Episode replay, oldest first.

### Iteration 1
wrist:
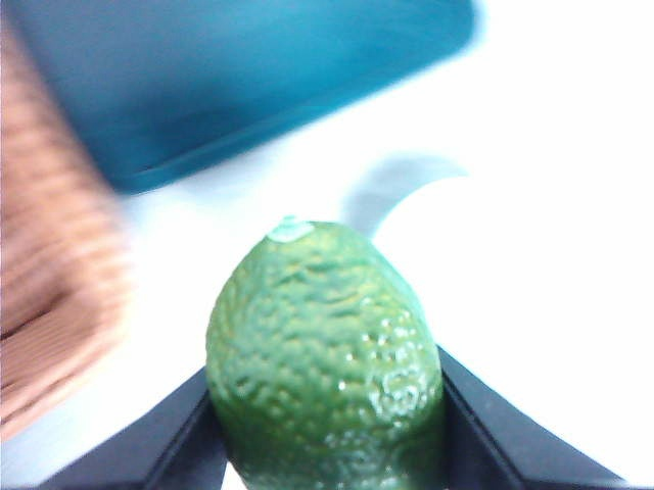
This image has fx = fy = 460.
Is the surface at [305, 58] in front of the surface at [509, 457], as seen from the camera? No.

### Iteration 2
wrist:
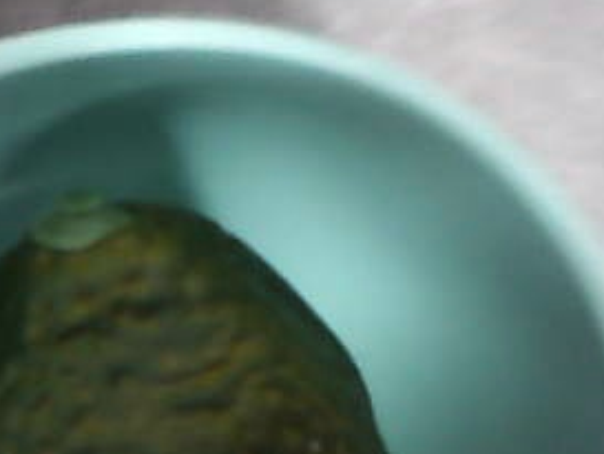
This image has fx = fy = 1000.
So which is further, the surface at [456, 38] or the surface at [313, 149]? The surface at [456, 38].
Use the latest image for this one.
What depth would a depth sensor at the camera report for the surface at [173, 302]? ~80 mm.
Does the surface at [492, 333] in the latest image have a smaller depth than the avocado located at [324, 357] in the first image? No.
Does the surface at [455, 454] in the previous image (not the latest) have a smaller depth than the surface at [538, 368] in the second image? Yes.
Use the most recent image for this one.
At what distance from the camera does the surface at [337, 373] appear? ~88 mm.
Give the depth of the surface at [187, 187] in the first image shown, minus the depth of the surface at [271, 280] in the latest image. 180 mm.
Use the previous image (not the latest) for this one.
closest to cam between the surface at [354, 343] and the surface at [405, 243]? The surface at [354, 343].
